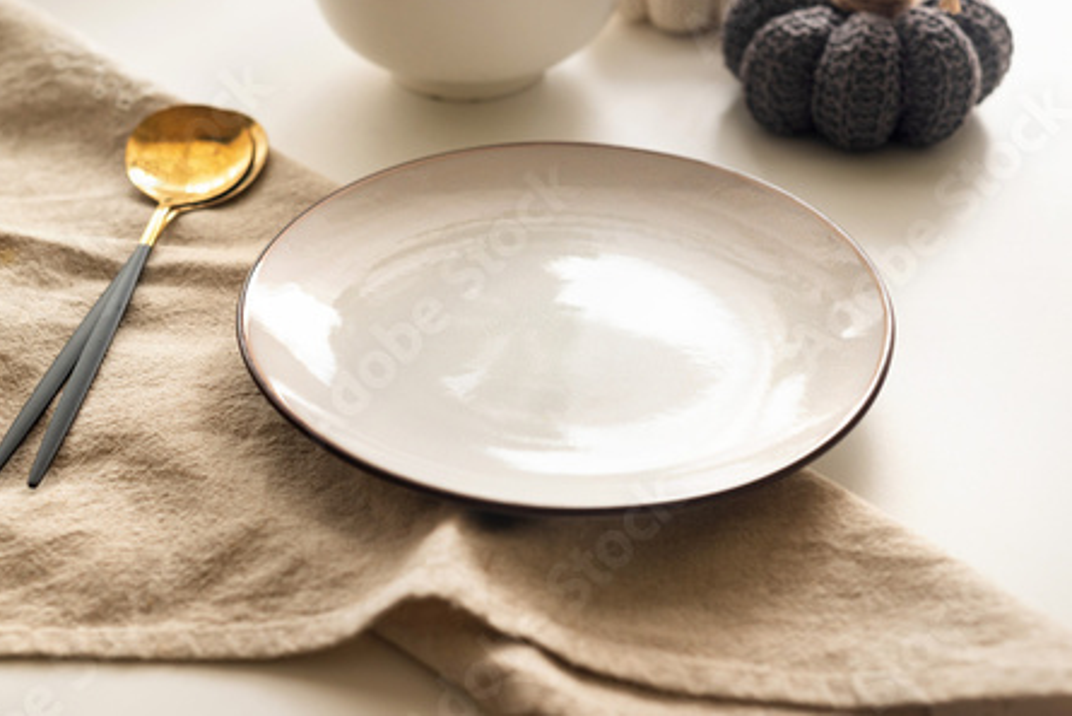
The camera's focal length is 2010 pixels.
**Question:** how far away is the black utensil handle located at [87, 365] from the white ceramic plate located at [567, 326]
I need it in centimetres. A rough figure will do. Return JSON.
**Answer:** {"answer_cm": 20}

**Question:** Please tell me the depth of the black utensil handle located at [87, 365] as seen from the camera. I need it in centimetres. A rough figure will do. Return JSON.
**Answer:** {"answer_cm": 83}

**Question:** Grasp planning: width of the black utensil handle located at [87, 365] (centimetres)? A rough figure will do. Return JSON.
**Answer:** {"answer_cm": 1}

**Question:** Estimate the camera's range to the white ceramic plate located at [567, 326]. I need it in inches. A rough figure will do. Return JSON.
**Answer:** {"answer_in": 33}

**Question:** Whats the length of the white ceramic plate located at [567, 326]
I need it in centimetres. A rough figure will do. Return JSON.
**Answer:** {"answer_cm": 27}

